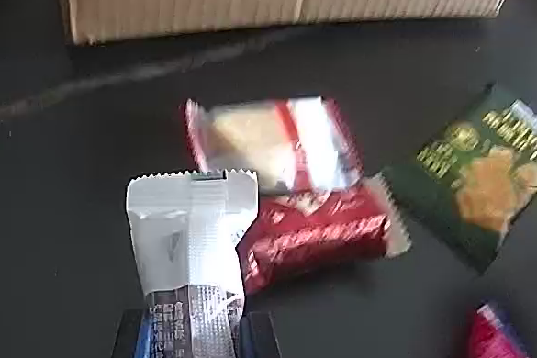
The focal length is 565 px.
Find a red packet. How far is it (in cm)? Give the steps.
Location: (318, 239)
Endpoints: (307, 190), (328, 267)
Apparent size = sqrt((328 - 307)^2 + (267 - 190)^2) = 80 px
Physical size: about 2.5 cm
Distance = focal length * physical size / apparent size = 565 * 2.5 / 80 = 17.7 cm
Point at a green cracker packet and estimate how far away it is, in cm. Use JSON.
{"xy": [477, 170], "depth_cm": 19.9}
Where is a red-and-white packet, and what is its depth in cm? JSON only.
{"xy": [274, 142], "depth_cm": 20.2}
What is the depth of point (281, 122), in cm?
20.8
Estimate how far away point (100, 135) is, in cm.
21.1
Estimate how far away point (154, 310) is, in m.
0.124
